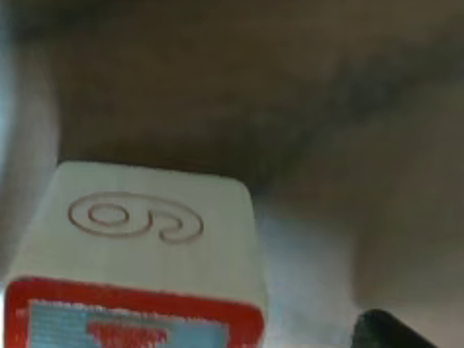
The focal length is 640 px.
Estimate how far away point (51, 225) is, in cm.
8.0
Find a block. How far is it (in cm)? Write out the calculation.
Location: (138, 280)
Edge pixels: (7, 307), (262, 337)
Size in the image = sqrt((262 - 7)^2 + (337 - 307)^2) = 257 px
Physical size: about 2.9 cm
Depth = focal length * physical size / size in the image = 640 * 2.9 / 257 = 7.2 cm
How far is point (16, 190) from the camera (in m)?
0.101
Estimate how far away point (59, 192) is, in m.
0.088
